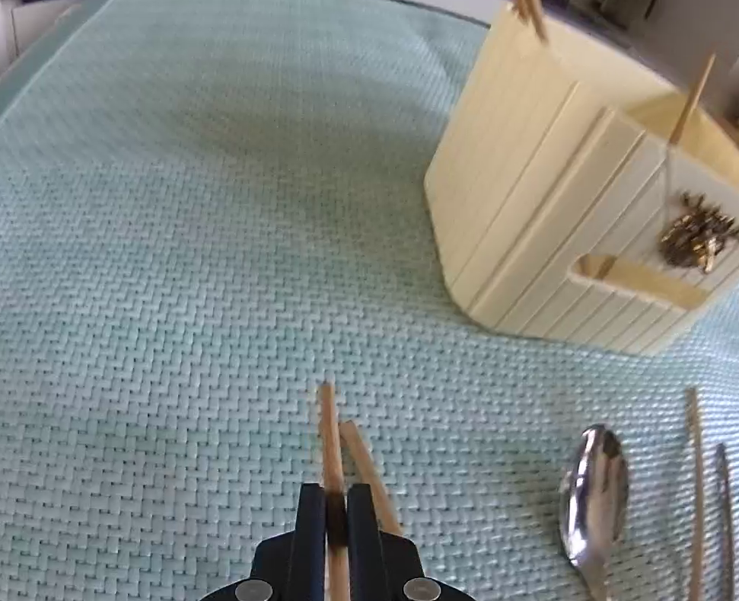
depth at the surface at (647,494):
19.8 cm.
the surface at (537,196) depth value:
17.3 cm.
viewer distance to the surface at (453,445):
18.8 cm.
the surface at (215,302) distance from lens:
19.9 cm.
